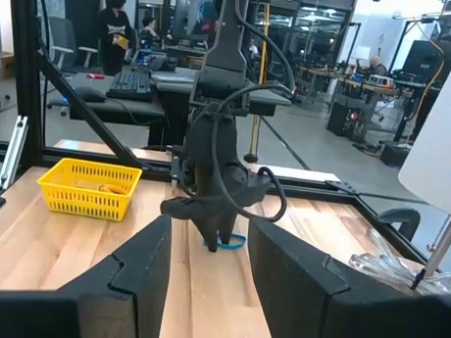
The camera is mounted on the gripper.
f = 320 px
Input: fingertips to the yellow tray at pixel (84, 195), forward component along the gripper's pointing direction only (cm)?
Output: 37.1 centimeters.
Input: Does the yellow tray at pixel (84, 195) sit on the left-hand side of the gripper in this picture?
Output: yep
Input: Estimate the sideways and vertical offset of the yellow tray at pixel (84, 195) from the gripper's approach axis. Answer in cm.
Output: Left 17.5 centimeters, down 15.8 centimeters.
